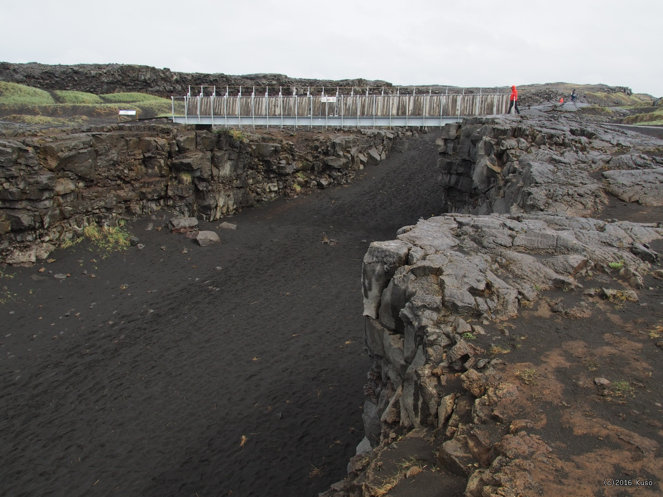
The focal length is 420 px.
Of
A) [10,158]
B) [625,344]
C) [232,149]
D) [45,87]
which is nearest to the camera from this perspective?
[625,344]

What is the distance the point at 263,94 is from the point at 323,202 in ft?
57.7

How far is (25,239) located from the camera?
17328mm

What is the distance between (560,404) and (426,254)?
3599mm

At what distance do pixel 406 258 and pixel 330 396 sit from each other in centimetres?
529

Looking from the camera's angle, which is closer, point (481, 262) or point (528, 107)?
point (481, 262)

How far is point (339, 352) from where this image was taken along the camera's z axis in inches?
523

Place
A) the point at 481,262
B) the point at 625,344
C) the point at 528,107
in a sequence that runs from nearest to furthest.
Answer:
the point at 625,344, the point at 481,262, the point at 528,107

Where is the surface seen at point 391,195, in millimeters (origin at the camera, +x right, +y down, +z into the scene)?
(4313, -3795, 30219)

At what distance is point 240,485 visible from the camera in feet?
29.5

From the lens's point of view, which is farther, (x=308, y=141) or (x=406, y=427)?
(x=308, y=141)

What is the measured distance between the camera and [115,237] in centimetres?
2000

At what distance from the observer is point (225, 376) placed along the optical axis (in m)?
12.4

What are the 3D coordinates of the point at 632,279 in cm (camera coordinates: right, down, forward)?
(546, 57, 767)

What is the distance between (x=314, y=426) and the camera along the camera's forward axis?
10508 millimetres

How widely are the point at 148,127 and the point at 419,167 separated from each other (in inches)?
804

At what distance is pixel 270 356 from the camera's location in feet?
43.3

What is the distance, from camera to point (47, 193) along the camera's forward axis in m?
18.1

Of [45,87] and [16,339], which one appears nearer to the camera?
[16,339]

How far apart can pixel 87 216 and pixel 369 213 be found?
52.2ft

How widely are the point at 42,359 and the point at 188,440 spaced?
6.13m

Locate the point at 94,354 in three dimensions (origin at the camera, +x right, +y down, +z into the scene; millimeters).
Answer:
(-7435, 3324, 13266)

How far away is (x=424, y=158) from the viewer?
36094 mm
